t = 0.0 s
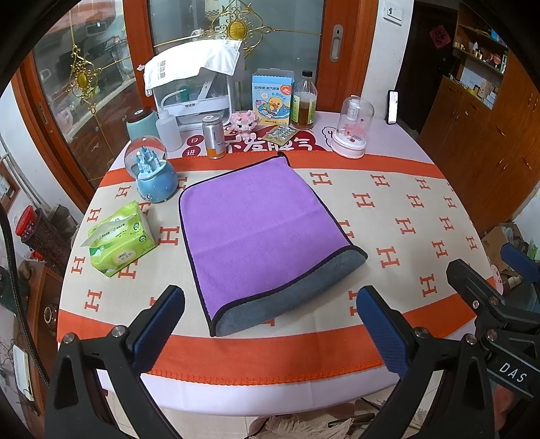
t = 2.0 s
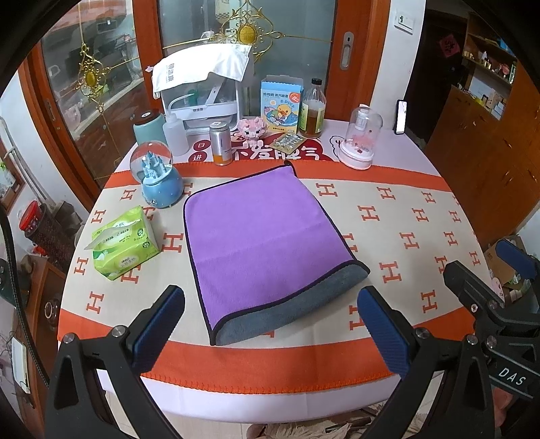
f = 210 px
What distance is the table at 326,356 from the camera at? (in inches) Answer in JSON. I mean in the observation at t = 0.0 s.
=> {"result_in": 10.7}
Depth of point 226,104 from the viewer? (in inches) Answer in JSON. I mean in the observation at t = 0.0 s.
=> {"result_in": 21.9}
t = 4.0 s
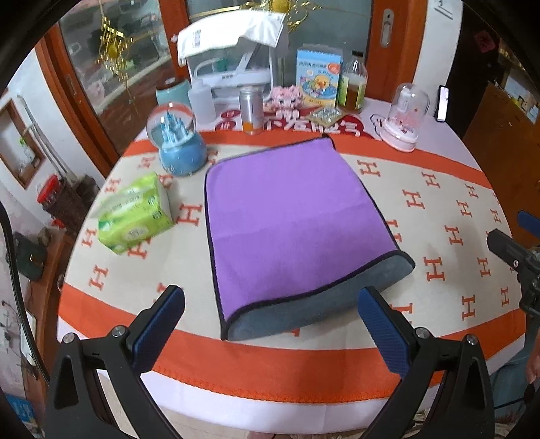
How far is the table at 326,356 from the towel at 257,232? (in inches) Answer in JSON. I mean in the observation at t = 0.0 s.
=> {"result_in": 9.9}
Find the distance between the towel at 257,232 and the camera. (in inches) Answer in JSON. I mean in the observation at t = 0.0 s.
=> {"result_in": 15.5}
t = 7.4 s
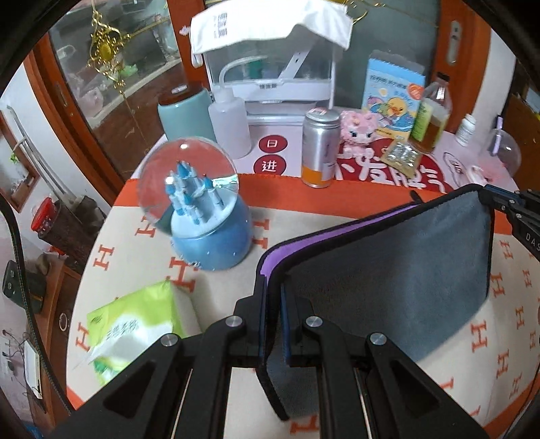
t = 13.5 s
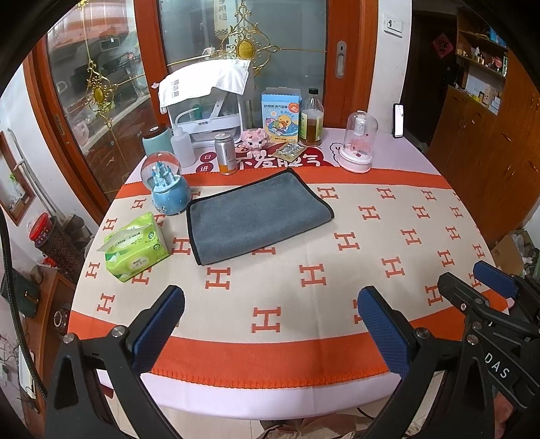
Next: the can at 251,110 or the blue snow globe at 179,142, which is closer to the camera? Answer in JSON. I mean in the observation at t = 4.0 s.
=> {"result": "blue snow globe"}
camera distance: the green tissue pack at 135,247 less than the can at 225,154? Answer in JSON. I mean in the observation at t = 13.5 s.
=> {"result": true}
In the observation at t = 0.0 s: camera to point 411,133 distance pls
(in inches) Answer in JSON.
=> {"result_in": 86.0}
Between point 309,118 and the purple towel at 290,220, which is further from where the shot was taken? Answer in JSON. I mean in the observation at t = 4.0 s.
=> {"result": "point 309,118"}
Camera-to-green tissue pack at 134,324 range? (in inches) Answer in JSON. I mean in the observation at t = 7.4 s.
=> {"result_in": 6.1}
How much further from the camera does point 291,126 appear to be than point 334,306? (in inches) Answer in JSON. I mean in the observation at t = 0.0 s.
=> {"result_in": 12.4}
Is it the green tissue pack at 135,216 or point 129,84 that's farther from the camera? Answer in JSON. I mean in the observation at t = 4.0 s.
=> {"result": "point 129,84"}
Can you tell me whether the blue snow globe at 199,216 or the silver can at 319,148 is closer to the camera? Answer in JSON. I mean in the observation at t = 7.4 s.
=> {"result": "blue snow globe"}
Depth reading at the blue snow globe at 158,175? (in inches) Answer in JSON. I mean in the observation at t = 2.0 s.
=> {"result_in": 15.5}
